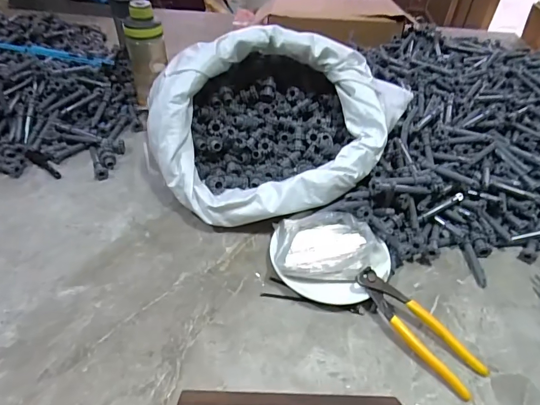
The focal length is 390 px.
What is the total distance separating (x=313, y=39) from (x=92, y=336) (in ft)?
1.70

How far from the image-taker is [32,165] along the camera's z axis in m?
0.65

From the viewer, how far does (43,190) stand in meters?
0.62

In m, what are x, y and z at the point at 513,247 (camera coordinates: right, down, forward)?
(0.355, 0.066, 0.568)

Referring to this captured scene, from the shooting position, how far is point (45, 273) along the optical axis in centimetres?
49.6

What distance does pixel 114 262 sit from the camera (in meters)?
0.51

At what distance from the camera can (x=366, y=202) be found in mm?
526

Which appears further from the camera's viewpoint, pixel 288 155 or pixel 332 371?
pixel 288 155

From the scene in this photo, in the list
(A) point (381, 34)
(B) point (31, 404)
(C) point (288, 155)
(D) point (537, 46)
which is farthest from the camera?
(D) point (537, 46)

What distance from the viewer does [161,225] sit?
0.56 meters

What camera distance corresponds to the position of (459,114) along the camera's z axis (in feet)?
2.29

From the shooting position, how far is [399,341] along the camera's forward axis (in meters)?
0.45

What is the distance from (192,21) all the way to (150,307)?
1.01 m

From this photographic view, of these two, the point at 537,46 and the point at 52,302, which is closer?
the point at 52,302

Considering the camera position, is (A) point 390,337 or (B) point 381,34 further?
(B) point 381,34

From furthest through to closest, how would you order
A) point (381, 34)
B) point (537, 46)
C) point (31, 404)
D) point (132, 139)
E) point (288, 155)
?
point (537, 46)
point (381, 34)
point (132, 139)
point (288, 155)
point (31, 404)

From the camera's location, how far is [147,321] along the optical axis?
452 millimetres

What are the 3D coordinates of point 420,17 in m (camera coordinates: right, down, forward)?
(0.842, -1.035, 2.171)

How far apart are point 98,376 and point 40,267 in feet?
0.61

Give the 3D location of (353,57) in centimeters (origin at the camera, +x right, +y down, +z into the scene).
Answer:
(13.5, -23.5, 62.9)

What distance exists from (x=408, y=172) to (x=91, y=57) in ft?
2.29

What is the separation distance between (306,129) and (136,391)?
0.43 meters

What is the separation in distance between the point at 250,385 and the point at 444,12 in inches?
94.78
